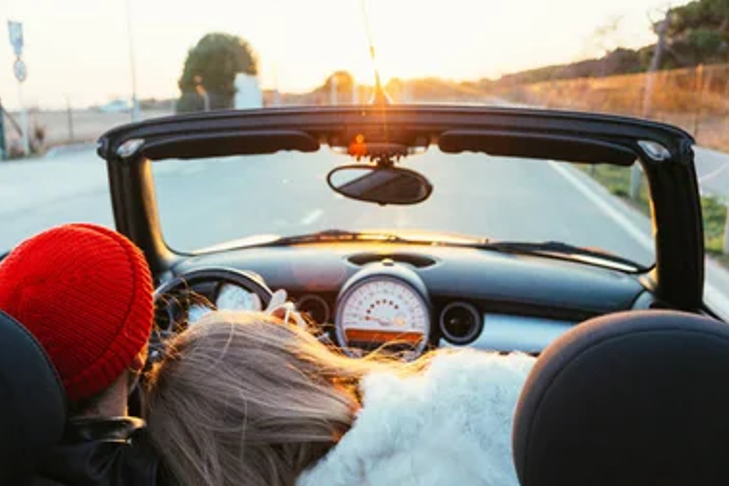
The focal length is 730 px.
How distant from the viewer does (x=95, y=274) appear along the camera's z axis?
128 centimetres

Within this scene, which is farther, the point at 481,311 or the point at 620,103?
the point at 620,103

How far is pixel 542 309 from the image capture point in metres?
2.95

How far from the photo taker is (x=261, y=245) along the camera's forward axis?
140 inches

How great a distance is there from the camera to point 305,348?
143 cm

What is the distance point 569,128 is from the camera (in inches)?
90.5

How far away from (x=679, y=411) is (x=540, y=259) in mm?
2410

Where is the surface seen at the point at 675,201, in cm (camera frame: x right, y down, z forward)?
(101, -14, 239)

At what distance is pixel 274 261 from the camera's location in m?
3.26

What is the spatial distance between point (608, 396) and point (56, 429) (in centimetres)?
82

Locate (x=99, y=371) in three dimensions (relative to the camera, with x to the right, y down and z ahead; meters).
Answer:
(-0.47, 0.22, 1.27)

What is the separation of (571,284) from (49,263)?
2173mm

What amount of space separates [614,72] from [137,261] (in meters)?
52.8

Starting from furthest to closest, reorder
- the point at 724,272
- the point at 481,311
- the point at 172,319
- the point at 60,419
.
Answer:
1. the point at 724,272
2. the point at 481,311
3. the point at 172,319
4. the point at 60,419

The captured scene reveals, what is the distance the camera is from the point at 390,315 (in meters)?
2.88

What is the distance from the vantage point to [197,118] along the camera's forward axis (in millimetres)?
2589

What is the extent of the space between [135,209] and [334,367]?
1.97 metres

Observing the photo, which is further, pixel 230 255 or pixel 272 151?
pixel 230 255

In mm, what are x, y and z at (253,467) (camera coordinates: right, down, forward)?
(-195, 391, 1289)

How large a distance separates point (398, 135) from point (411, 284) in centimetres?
64

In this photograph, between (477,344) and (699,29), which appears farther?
(699,29)

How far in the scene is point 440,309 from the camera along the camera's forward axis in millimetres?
3022

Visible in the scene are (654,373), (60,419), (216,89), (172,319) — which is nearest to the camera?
(654,373)
